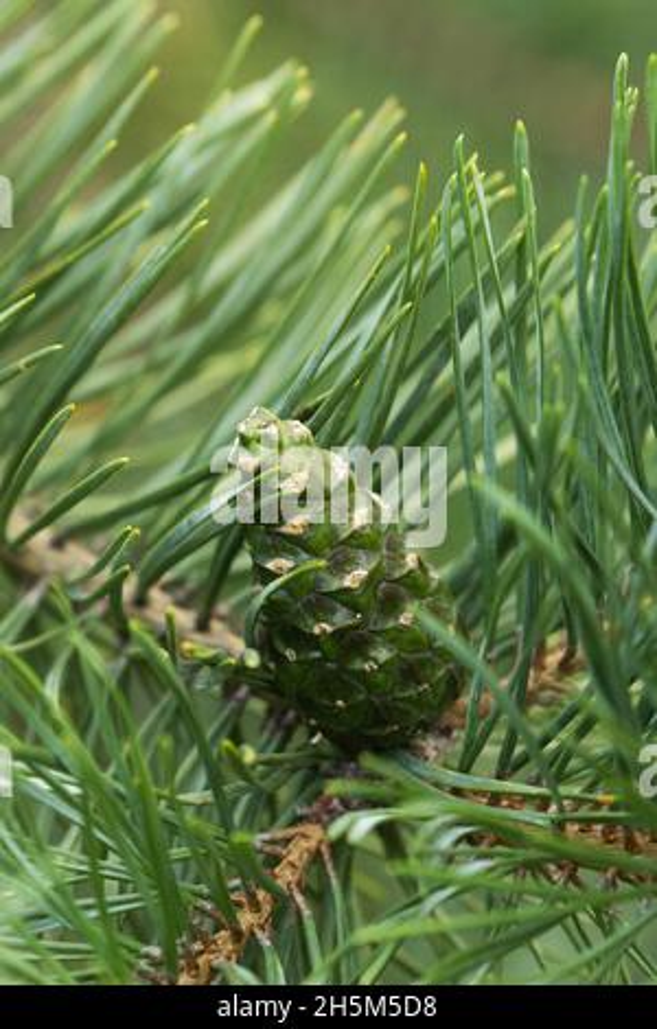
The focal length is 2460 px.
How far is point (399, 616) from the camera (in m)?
0.285
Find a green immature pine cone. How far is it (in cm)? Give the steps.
Location: (338, 596)
Edges: (259, 408), (399, 745)
Size in the image = √((399 − 259)² + (745 − 408)²) = 365 px
Real size ≈ 4.2 cm
Distance = focal length × real size / size in the image = 2460 × 4.2 / 365 = 28.3 cm
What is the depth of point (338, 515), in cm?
28.2
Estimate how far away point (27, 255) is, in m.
0.342
